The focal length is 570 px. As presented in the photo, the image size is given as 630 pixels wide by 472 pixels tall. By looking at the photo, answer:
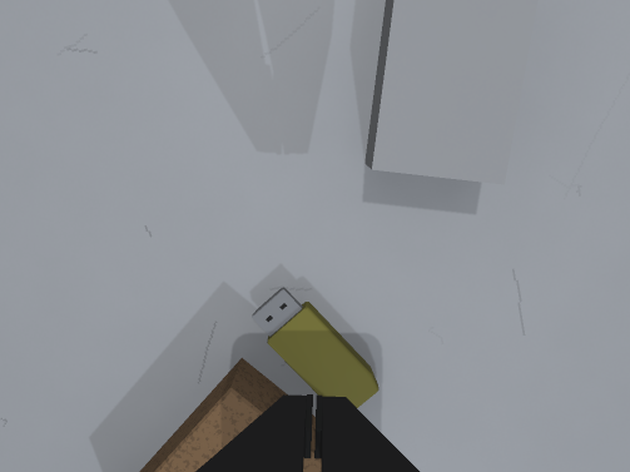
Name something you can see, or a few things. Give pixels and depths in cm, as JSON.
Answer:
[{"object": "plug", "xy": [315, 348], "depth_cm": 18.1}]

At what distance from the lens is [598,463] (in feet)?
0.64

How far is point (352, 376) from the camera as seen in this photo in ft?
0.60

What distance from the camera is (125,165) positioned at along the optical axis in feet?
0.59

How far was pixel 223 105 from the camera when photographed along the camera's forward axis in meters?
0.18

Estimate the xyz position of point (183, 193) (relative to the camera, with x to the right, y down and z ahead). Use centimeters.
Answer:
(-4.2, -1.3, 18.1)

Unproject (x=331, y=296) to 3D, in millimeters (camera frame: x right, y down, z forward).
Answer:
(5, 20, 186)

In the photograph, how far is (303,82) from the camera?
0.570 ft

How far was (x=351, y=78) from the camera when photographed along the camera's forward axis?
6.83 inches

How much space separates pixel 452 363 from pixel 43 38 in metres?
0.17

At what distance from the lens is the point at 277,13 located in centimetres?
17.0

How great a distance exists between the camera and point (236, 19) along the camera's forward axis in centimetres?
17.1
